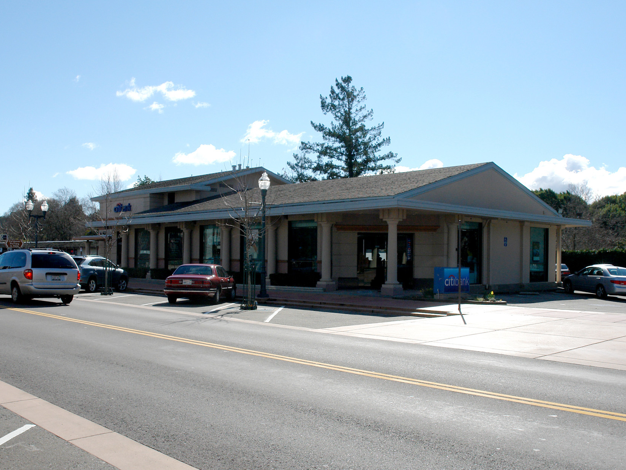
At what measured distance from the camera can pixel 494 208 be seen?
26.6 m

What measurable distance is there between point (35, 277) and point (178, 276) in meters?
4.73

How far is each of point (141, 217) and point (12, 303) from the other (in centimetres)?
1585

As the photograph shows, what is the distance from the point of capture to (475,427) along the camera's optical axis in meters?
5.75

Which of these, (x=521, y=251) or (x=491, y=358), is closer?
(x=491, y=358)

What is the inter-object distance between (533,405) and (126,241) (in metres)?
34.4

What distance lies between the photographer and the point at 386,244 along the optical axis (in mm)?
26536

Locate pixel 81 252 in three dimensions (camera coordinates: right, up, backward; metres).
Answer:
(-20.71, -1.59, -50.11)

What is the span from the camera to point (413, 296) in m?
21.6

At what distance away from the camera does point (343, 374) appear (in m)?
8.37

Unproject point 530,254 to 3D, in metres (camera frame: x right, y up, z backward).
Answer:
(11.25, -1.02, -28.52)

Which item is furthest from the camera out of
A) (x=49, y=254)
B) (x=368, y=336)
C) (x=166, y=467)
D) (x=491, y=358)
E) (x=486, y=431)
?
(x=49, y=254)

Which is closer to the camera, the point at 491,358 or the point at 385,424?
the point at 385,424

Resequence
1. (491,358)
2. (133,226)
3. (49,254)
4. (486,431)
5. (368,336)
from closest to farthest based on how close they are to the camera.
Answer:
(486,431), (491,358), (368,336), (49,254), (133,226)

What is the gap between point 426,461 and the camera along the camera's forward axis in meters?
4.76

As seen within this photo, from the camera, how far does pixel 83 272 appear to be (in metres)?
25.4

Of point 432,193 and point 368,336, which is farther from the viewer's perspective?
point 432,193

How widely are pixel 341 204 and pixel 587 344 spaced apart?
1286cm

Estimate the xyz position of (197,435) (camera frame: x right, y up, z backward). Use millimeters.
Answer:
(-1121, -1959, -5445)

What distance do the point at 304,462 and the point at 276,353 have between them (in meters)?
5.39

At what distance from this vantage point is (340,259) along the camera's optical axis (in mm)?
26539

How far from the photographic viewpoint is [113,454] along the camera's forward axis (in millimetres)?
4967

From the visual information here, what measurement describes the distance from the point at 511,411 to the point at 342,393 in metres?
2.06
